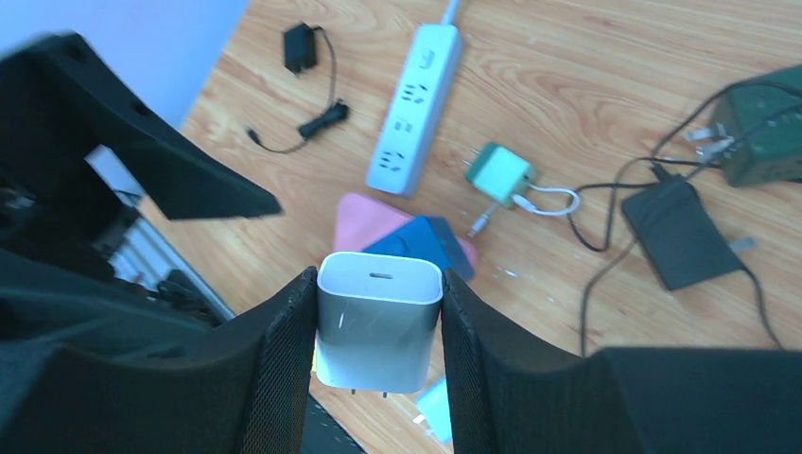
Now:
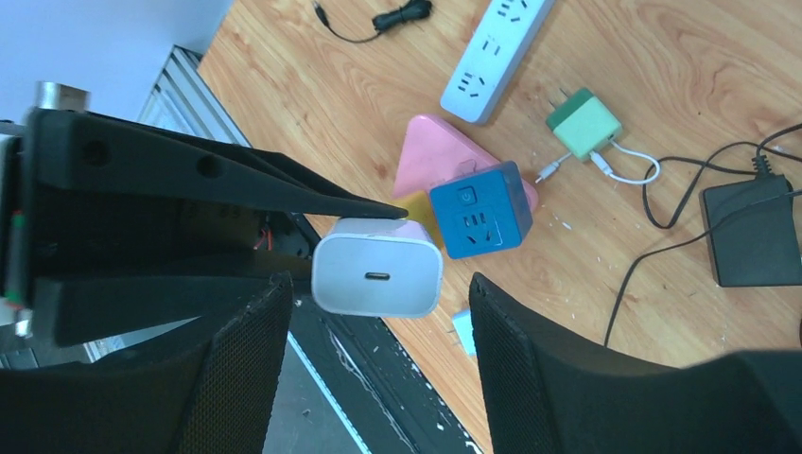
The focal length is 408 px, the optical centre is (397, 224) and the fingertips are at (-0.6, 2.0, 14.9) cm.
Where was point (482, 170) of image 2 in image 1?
[409, 222]
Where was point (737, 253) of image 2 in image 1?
[671, 253]
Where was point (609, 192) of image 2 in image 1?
[541, 231]
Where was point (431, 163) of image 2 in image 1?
[366, 237]
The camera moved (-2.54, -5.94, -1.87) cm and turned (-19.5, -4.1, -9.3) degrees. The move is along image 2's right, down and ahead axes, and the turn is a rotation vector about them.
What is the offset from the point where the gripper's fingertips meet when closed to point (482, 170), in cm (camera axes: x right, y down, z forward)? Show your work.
In image 1: (409, 222)
Lens distortion: small
With the camera's turn undone = (409, 222) rotated by (19.5, 4.1, 9.3) degrees = (452, 82)
Shift in y = 82 − 170 = -88 px
Pixels from centre = 82 − 224 = -142 px
Depth = (focal length × move down − pixels from centre × move ahead) ÷ shift = (408 × (-5.94) − (-142) × (-1.87)) ÷ (-88) = (-2423.52 − 265.54) ÷ (-88) = -2689.06 ÷ (-88) = 30.6 cm
Right of the camera = (x − centre x) × depth ÷ focal length = (482 − 397) × 30.6 ÷ 408 = 6.4 cm
Down from the camera = (y − centre y) × depth ÷ focal length = (170 − 224) × 30.6 ÷ 408 = -4.0 cm
Offset = (right, down, depth) − fingertips = (6.4, -4.0, 30.6) − (-0.6, 2.0, 14.9) = (7.0, -6.0, 15.7) cm
Between the fingers? no
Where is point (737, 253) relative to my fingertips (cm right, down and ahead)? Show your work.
In image 1: (671, 253)
Lens distortion: small
With the camera's turn undone = (671, 253) rotated by (19.5, 4.1, 9.3) degrees = (723, 160)
Shift in y = 160 − 253 = -93 px
Pixels from centre = 160 − 224 = -64 px
Depth = (focal length × move down − pixels from centre × move ahead) ÷ shift = (408 × (-5.94) − (-64) × (-1.87)) ÷ (-93) = (-2423.52 − 119.68) ÷ (-93) = -2543.2 ÷ (-93) = 27.3 cm
Right of the camera ≈ 23.0 cm
Down from the camera ≈ 2.0 cm
Offset = (right, down, depth) − fingertips = (23.0, 2.0, 27.3) − (-0.6, 2.0, 14.9) = (23.6, 0.0, 12.4) cm
Between the fingers? no
